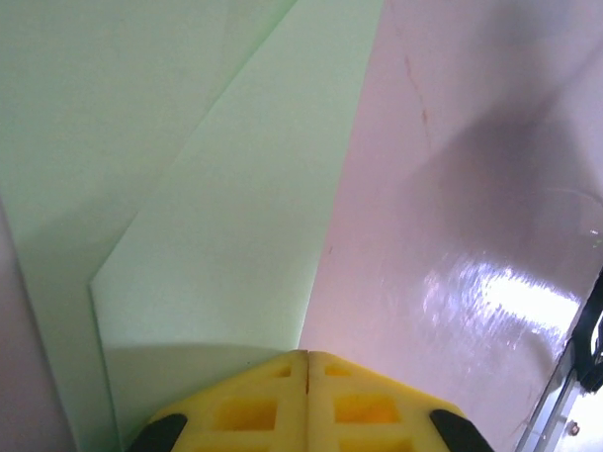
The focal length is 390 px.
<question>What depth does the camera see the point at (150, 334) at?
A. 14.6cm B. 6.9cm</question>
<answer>B. 6.9cm</answer>
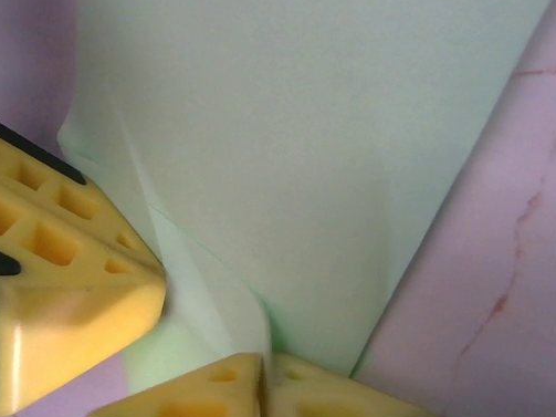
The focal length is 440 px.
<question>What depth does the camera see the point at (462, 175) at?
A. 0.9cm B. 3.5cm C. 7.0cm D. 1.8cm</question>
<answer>C. 7.0cm</answer>
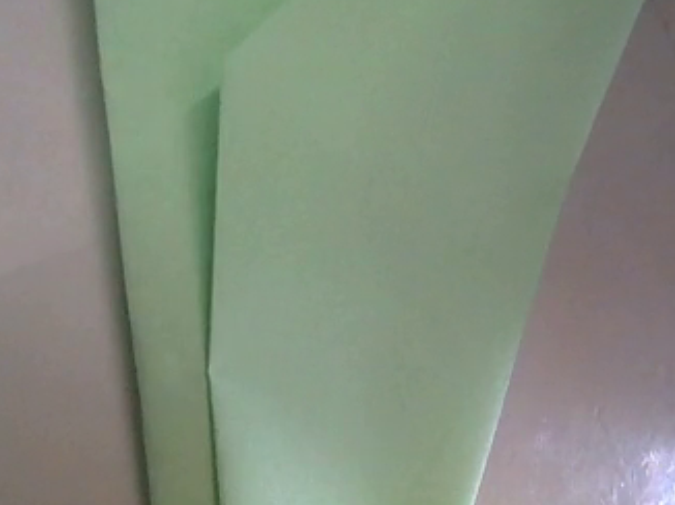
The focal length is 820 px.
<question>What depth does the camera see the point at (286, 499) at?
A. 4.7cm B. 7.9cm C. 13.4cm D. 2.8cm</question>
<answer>B. 7.9cm</answer>
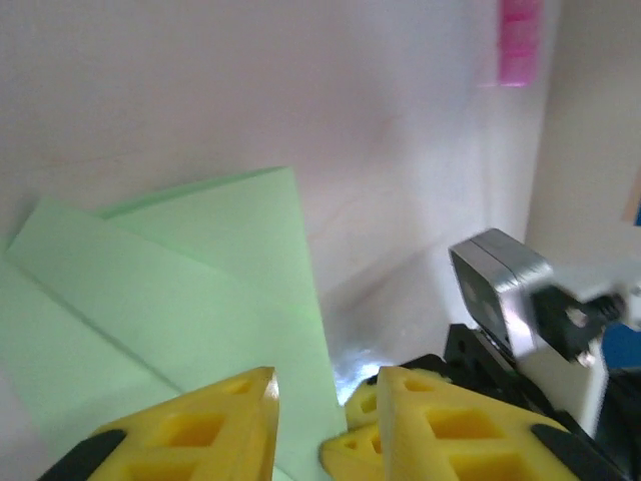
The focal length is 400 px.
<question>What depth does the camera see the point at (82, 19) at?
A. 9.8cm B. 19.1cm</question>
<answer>A. 9.8cm</answer>
